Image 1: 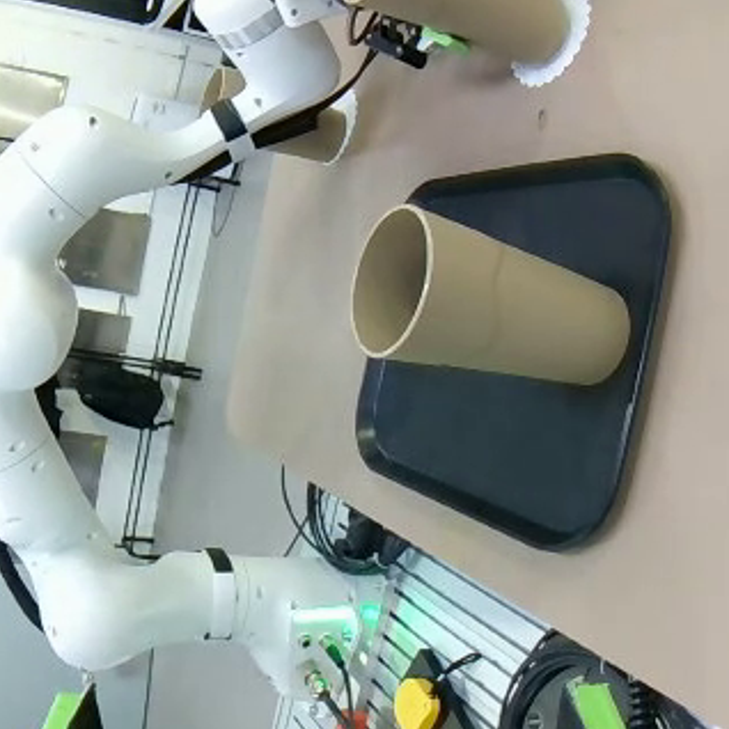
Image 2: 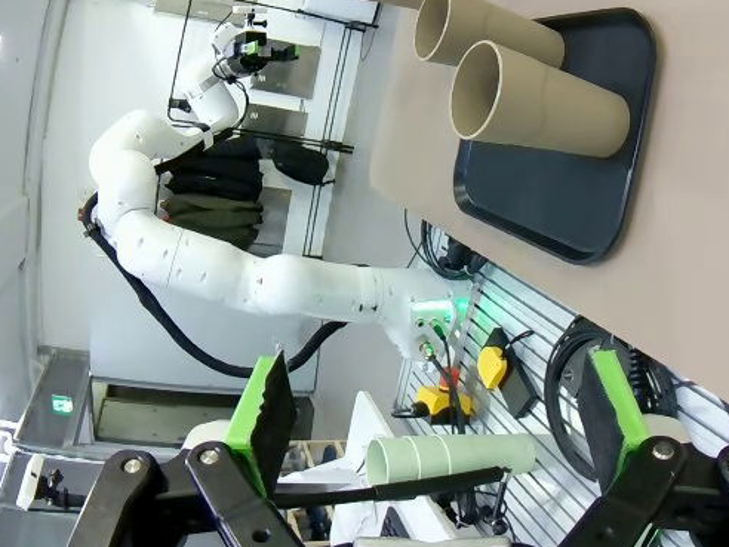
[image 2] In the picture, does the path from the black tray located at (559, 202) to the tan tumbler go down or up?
up

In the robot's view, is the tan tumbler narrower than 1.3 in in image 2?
no

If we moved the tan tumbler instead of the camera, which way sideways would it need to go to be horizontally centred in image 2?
left

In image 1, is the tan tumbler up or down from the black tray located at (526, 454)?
up

